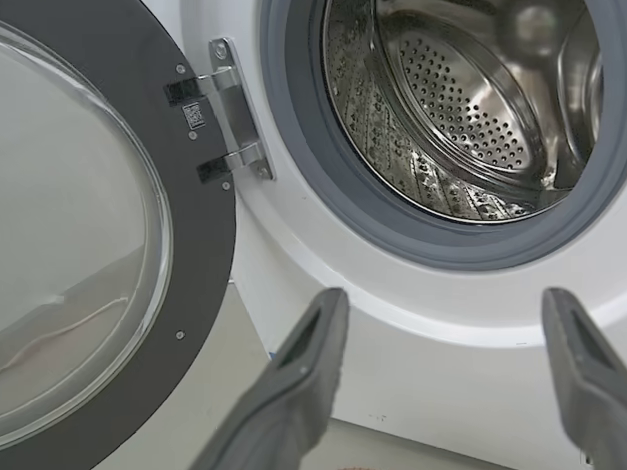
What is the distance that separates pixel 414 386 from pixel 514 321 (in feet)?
0.564

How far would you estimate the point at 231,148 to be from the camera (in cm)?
53.5

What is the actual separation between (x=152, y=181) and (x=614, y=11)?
0.394 m

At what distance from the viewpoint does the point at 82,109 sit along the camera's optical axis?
1.472 feet

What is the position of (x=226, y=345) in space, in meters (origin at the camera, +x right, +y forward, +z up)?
(-0.171, 1.039, -0.222)

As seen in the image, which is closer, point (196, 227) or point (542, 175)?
point (196, 227)

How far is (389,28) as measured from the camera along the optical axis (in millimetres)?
794

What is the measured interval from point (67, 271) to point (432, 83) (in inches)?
22.51

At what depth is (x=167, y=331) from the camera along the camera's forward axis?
20.44 inches

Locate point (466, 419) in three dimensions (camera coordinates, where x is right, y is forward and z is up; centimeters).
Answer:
(17.7, 55.3, -22.0)

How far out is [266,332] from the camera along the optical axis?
695 millimetres

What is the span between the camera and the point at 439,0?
73.0cm

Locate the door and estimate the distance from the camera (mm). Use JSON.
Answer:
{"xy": [195, 229], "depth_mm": 515}

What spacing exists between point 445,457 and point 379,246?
32.7cm

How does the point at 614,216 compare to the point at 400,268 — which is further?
the point at 400,268

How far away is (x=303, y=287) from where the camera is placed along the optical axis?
1.952 ft

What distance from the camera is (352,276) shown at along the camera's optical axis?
563mm

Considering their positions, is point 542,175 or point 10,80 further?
point 542,175
